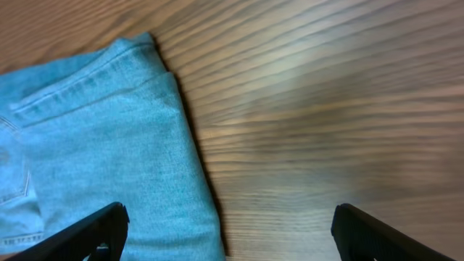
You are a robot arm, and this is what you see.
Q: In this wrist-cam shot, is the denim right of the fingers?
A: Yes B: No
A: B
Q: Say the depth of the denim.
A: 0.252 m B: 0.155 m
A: A
